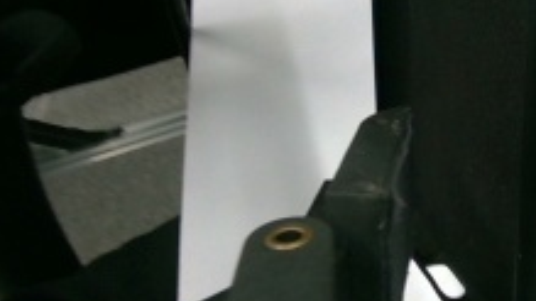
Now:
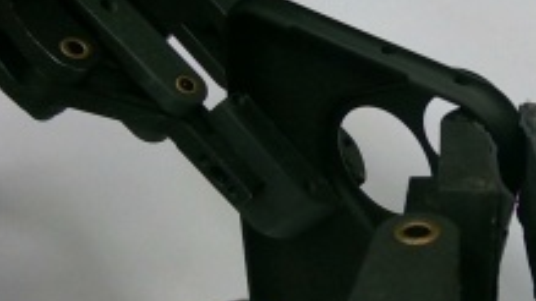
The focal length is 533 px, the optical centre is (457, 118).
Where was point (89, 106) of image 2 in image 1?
moved
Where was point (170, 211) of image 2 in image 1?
[355, 102]
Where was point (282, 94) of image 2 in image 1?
moved
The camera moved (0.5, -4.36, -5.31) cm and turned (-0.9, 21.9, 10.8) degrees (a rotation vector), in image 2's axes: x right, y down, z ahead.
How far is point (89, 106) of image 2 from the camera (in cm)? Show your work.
Same point in image 1: it moved, so can't triangulate
Estimated depth ≈ 11.8 cm
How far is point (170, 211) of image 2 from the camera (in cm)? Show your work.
Same point in image 1: (355, 102)
Lens distortion: small
With the camera's turn undone = (355, 102) rotated by (0.9, -21.9, -10.8) degrees = (113, 134)
Disparity in y = 134 − 211 = -77 px
Pixels from centre = 134 − 118 = 16 px
Depth = (focal length × move down − pixels from centre × move ahead) ÷ disparity = (533 × (-4.36) − 16 × (-5.31)) ÷ (-77) = (-2323.88 − (-84.96)) ÷ (-77) = -2238.92 ÷ (-77) = 29.1 cm
